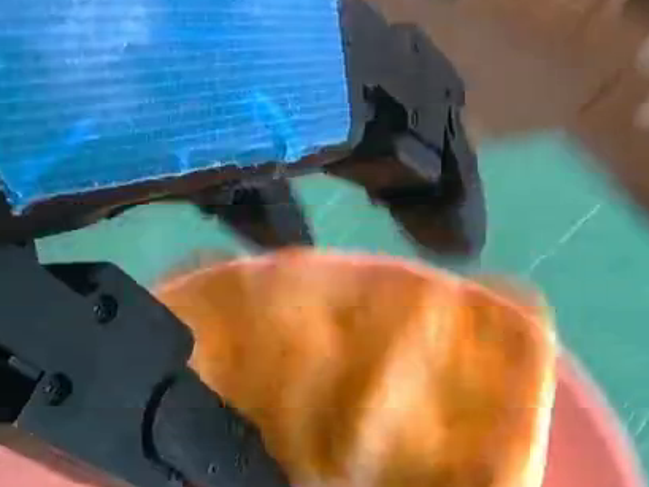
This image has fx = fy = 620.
The spot at 570,57 nearer to the lens than the spot at 564,478? -> No.
The spot at 556,16 nearer to the lens than the spot at 591,321? -> No.
The spot at 256,153 nearer to the lens than the spot at 641,373? -> Yes.
